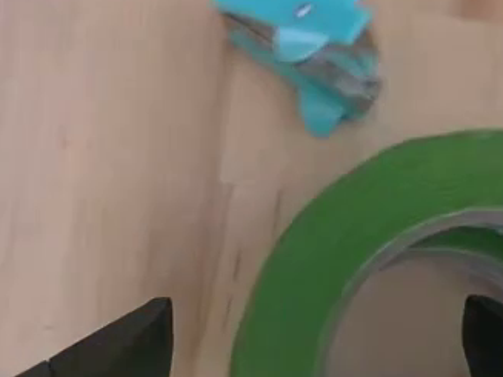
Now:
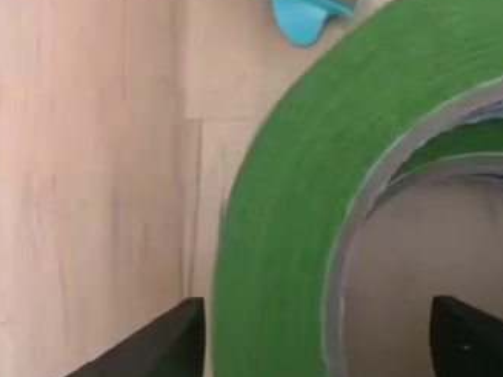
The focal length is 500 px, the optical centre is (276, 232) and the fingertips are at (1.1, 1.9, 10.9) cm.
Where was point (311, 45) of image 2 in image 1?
[325, 137]
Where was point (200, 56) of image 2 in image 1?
[236, 130]
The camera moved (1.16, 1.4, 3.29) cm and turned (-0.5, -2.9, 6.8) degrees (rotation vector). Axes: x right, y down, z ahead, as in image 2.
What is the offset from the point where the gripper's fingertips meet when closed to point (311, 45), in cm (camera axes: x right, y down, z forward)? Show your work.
Same point in image 1: (325, 137)
Lens distortion: small
Corrected for the turn = (325, 137) rotated by (0.5, 2.9, -6.8) degrees = (339, 125)
Disparity in y = 125 - 45 = 80 px
Pixels from centre = 125 - 232 = -107 px
Depth = (focal length * move down - pixels from centre * move ahead) / disparity = (500 * 1.4 - (-107) * 3.29) / 80 = (700 - (-352.03)) / 80 = 1052.03 / 80 = 13.2 cm
Right of the camera = (x - centre x) * depth / focal length = (311 - 276) * 13.2 / 500 = 0.9 cm
Down from the camera = (y - centre y) * depth / focal length = (45 - 232) * 13.2 / 500 = -4.9 cm
Offset = (right, down, depth) - fingertips = (0.9, -4.9, 13.2) - (1.1, 1.9, 10.9) = (-0.2, -6.8, 2.3) cm
Is that point where the fingertips would close? no
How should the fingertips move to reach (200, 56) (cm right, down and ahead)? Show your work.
Same point in image 1: (236, 130)
Lens distortion: small
Corrected for the turn = (236, 130) rotated by (0.5, 2.9, -6.8) degrees = (249, 130)
Disparity in y = 130 - 56 = 74 px
Pixels from centre = 130 - 232 = -102 px
Depth = (focal length * move down - pixels from centre * move ahead) / disparity = (500 * 1.4 - (-102) * 3.29) / 74 = (700 - (-335.58)) / 74 = 1035.58 / 74 = 14.0 cm
Right of the camera = (x - centre x) * depth / focal length = (200 - 276) * 14.0 / 500 = -2.1 cm
Down from the camera = (y - centre y) * depth / focal length = (56 - 232) * 14.0 / 500 = -4.9 cm
Offset = (right, down, depth) - fingertips = (-2.1, -4.9, 14.0) - (1.1, 1.9, 10.9) = (-3.2, -6.8, 3.1) cm
Is that point where the fingertips would close? no
